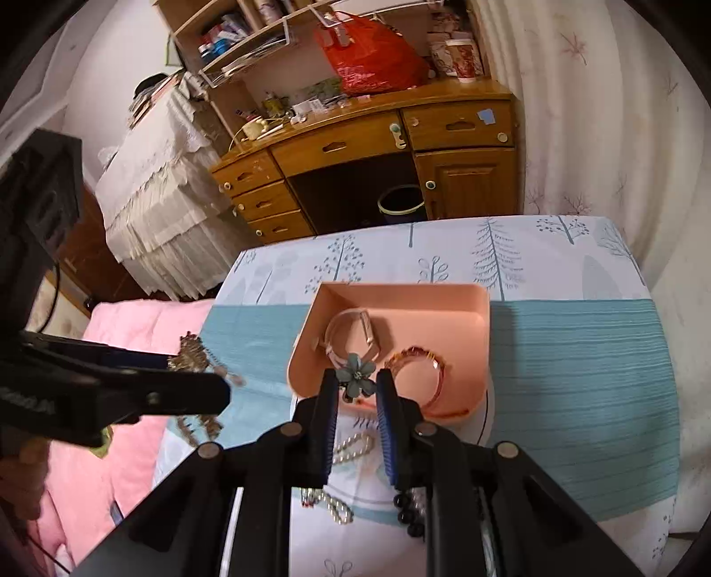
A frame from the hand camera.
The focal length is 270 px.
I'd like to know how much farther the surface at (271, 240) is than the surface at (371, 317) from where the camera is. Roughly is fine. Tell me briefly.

The surface at (271, 240) is farther by 38 in.

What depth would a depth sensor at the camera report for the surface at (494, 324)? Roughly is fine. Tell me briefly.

Its depth is about 10 in.

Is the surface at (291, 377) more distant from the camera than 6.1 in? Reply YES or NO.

YES.

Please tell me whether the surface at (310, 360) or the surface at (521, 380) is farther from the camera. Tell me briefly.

The surface at (310, 360), by depth.

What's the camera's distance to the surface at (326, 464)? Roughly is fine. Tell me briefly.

It's roughly 3 in from the lens.

